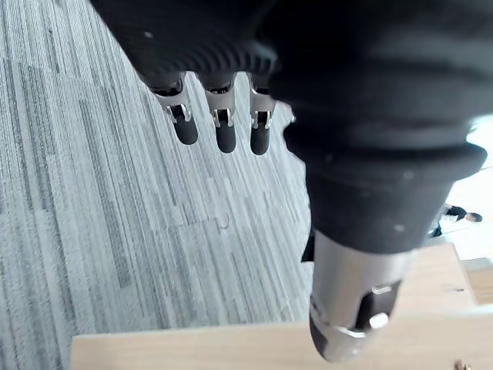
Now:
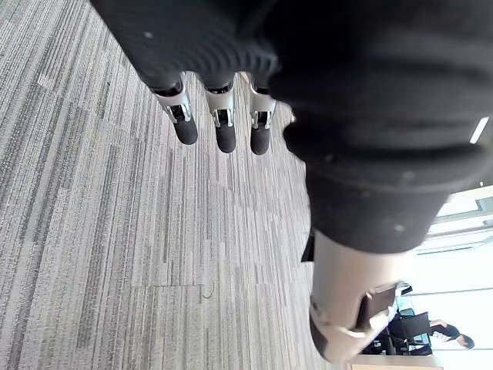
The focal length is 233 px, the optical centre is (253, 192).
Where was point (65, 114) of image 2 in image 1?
[18, 77]
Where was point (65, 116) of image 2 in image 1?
[19, 79]
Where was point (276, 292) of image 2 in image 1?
[288, 212]
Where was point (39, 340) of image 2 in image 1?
[85, 289]
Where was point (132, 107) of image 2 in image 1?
[86, 53]
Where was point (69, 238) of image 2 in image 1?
[76, 200]
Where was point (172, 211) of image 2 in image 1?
[167, 157]
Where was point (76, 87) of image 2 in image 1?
[18, 44]
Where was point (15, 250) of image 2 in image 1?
[30, 221]
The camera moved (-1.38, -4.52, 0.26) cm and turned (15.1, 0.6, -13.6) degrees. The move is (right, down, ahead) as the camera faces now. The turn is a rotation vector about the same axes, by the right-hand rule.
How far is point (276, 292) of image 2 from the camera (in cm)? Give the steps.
Same point in image 1: (288, 212)
Lens distortion: small
With the camera's turn undone = (288, 212) rotated by (-15.1, -0.6, 13.6) degrees = (274, 284)
Parallax in y = 284 - 292 = -8 px, too small to triangulate
Estimated depth ≈ 147.7 cm
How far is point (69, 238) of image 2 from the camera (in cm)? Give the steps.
Same point in image 1: (76, 200)
Lens distortion: small
With the camera's turn undone = (76, 200) rotated by (-15.1, -0.6, 13.6) degrees = (64, 219)
Parallax in y = 219 - 238 = -19 px
Pixels from centre = 219 - 192 = 27 px
Depth = (focal length · move down - pixels from centre · move ahead) / parallax = (233 · (-4.52) - 27 · 0.26) / (-19) = (-1053.16 - 7.02) / (-19) = -1060.18 / (-19) = 55.8 cm
